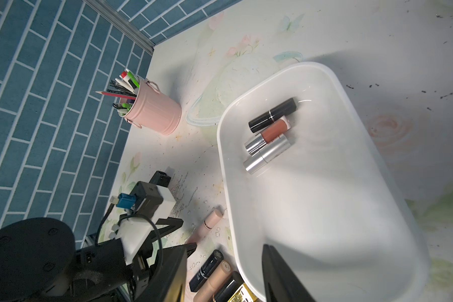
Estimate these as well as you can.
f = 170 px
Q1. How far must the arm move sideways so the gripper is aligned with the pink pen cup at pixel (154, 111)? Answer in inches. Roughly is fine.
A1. left: 6 inches

